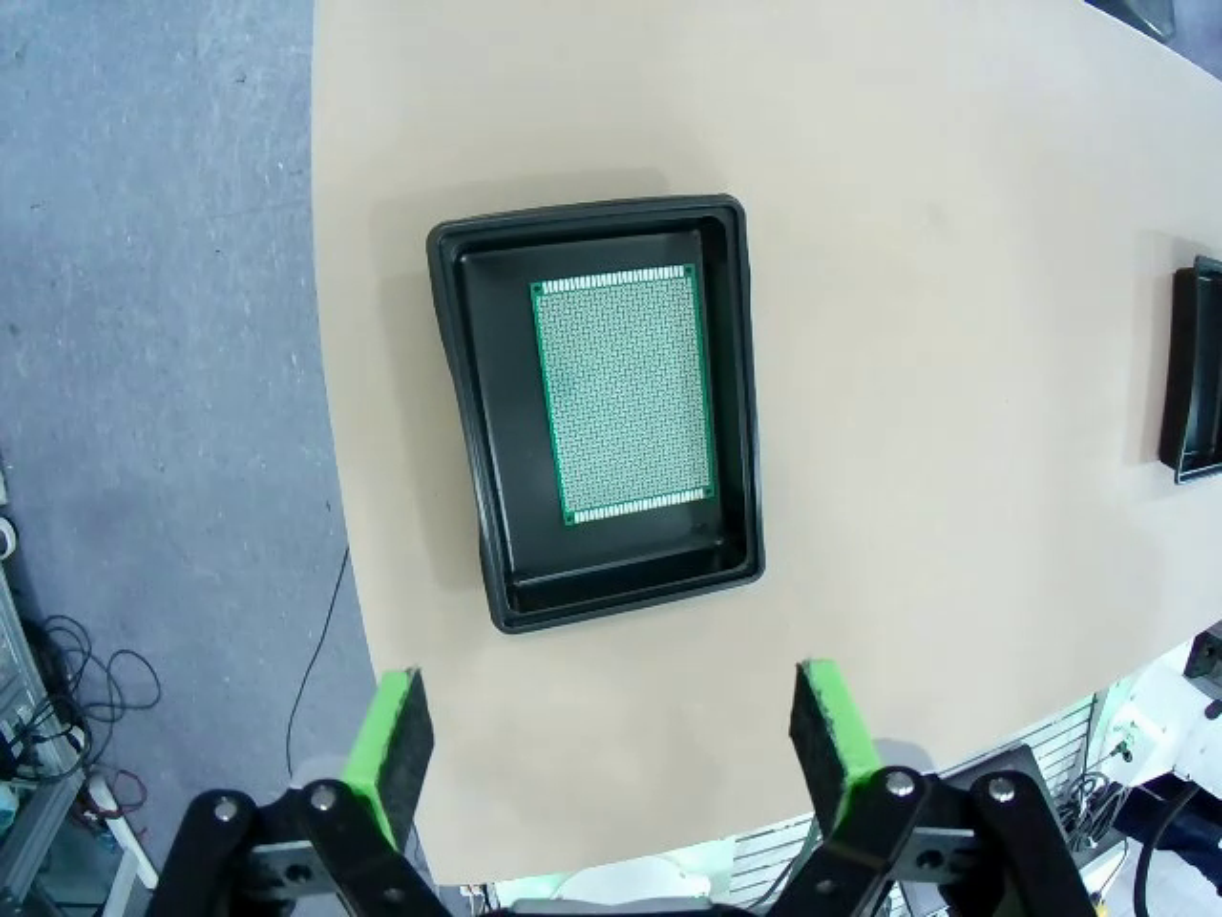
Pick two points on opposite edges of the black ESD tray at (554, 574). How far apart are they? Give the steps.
True size ≈ 13.2 cm
Edge pixels: (464, 429), (753, 388)
Size in pixels = sqrt((753 - 464)^2 + (429 - 388)^2) = 292 px
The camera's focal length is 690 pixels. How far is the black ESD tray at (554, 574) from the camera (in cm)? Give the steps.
Distance from the camera = focal length * true size / size in pixels = 690 * 13.2 / 292 = 31.2 cm
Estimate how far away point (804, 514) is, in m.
0.38
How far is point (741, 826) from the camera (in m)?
0.43
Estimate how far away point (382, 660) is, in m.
0.34
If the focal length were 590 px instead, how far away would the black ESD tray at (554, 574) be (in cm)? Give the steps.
Distance from the camera = focal length * true size / size in pixels = 590 * 13.2 / 292 = 26.7 cm
